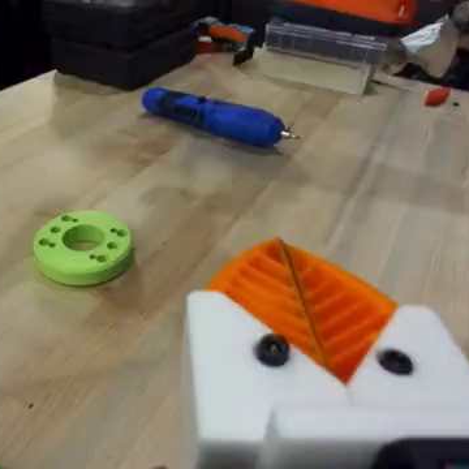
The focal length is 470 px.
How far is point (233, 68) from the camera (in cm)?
87.8
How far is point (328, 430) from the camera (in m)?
0.08
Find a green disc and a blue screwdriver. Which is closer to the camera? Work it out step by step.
Green disc: at (84, 245), depth ≈ 44.9 cm
Blue screwdriver: at (216, 116), depth ≈ 62.6 cm
Depths: 44.9 < 62.6
Closer to the camera: green disc
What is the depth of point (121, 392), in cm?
32.9
